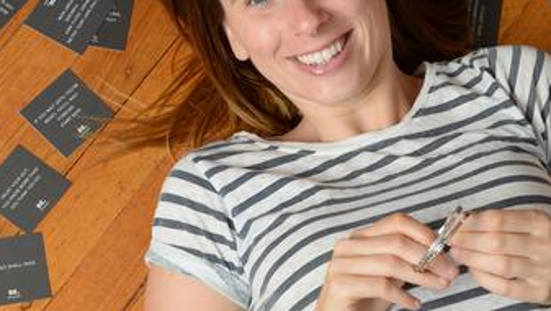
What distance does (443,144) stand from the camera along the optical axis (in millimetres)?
1658

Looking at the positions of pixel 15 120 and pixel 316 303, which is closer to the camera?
pixel 316 303

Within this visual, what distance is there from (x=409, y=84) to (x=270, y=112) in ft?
0.78

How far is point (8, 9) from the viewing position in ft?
6.70

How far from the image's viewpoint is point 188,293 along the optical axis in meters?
1.62

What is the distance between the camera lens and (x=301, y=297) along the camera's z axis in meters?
1.54

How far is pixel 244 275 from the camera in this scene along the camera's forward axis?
5.36ft

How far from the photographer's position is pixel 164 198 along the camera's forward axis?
5.51 ft

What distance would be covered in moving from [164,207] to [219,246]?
0.35 ft

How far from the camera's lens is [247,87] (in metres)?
1.84

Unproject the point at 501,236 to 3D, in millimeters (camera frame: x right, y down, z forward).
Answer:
(283, 102, 1367)

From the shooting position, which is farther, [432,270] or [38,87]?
[38,87]

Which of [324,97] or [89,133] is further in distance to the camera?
[89,133]

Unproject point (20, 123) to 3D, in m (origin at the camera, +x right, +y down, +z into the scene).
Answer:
(-0.46, -0.06, 2.01)

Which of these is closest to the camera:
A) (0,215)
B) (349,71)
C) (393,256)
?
(393,256)

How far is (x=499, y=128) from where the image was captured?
169 cm

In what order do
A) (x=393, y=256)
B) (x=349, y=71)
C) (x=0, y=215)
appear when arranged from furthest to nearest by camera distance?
(x=0, y=215) → (x=349, y=71) → (x=393, y=256)

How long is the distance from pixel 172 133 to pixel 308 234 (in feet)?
1.58

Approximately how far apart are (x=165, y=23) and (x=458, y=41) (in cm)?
54

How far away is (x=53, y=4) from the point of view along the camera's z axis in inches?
80.5

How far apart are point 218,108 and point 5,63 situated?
409mm

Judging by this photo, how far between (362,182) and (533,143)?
0.29 meters

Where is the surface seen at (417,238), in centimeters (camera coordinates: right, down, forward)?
(17, 10, 135)
